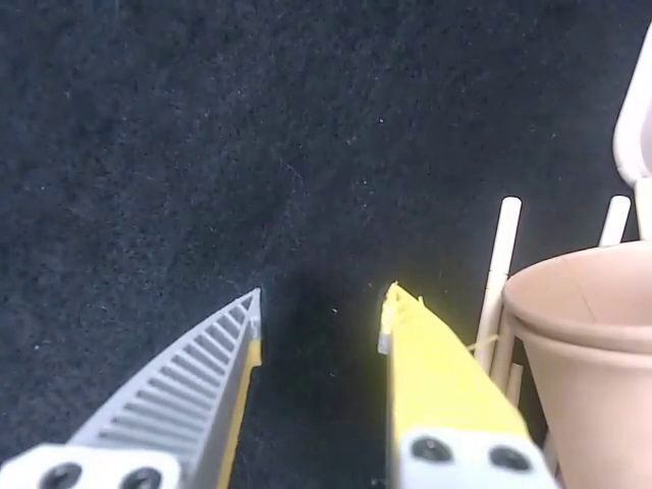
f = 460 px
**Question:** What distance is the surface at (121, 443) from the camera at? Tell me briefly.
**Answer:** About 82 millimeters from the camera.

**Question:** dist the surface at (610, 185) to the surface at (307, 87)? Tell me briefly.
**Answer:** That's roughly 110 millimeters.

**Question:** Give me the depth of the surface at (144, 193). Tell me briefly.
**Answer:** I'd estimate 147 millimeters.

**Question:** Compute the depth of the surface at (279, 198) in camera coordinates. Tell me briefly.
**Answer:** 151 millimeters or so.

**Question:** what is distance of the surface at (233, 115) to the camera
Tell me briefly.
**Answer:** It's 150 millimeters away.

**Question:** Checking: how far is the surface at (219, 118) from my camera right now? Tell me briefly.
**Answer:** I'd say 149 millimeters.

